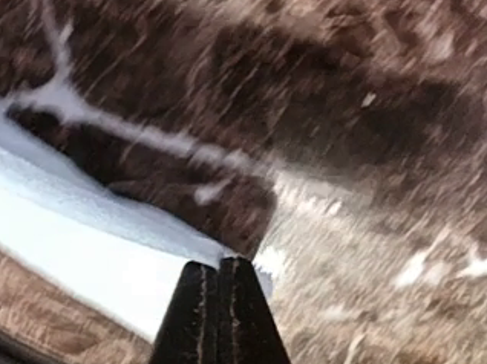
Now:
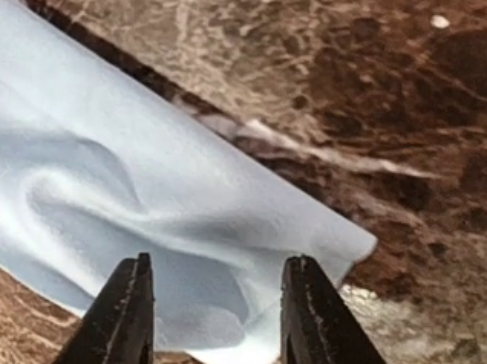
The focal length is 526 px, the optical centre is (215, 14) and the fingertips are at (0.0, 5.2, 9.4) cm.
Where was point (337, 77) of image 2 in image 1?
[297, 127]
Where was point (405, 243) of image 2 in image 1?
[331, 239]
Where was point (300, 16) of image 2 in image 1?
[276, 85]
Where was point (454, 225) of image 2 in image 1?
[365, 230]
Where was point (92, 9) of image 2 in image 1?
[123, 64]
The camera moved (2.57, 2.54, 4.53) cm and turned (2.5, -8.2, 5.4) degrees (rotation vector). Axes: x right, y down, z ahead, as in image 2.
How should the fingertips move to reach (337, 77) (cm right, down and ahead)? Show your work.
Match in image 1: (297, 127)
Lens distortion: small
With the camera's turn undone = (297, 127) rotated by (-2.5, 8.2, -5.4) degrees = (390, 143)
Parallax in y = 143 - 77 = 66 px
Pixels from centre = 143 - 14 = 129 px
Depth = (focal length * move down - pixels from centre * move ahead) / parallax = (526 * 2.54 - 129 * 4.53) / 66 = (1336.04 - 584.37) / 66 = 751.67 / 66 = 11.4 cm
Right of the camera = (x - centre x) * depth / focal length = (337 - 215) * 11.4 / 526 = 2.6 cm
Down from the camera = (y - centre y) * depth / focal length = (77 - 14) * 11.4 / 526 = 1.4 cm
Offset = (right, down, depth) - fingertips = (2.6, 1.4, 11.4) - (0.0, 5.2, 9.4) = (2.6, -3.8, 2.0) cm
Would closing now pinch that exact spot? no
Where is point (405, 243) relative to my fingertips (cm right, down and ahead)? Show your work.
Match in image 1: (331, 239)
Lens distortion: too large to triangulate
Estimated depth: about 10.6 cm
Right of the camera: about 4.3 cm
Down from the camera: about 5.2 cm
Offset = (right, down, depth) - fingertips = (4.3, 5.2, 10.6) - (0.0, 5.2, 9.4) = (4.3, 0.0, 1.2) cm
Would closing now pinch that exact spot? maybe
